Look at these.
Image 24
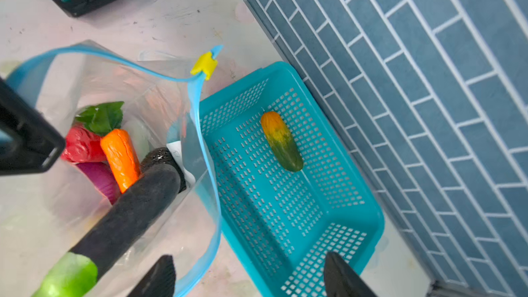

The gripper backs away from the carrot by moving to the right.
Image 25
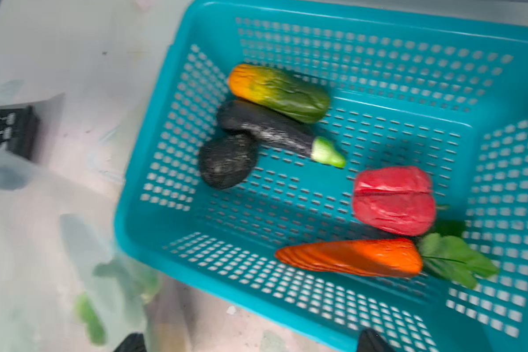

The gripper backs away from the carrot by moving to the left.
